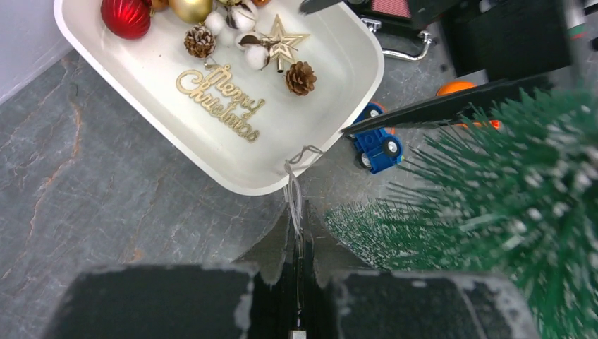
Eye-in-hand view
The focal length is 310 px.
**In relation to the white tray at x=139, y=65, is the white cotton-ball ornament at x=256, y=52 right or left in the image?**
Right.

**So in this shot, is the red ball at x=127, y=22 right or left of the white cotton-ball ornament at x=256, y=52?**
Left.

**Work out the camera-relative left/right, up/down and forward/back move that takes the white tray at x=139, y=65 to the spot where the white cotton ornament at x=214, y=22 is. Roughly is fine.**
Right: 109 millimeters, then up: 52 millimeters, then back: 15 millimeters.

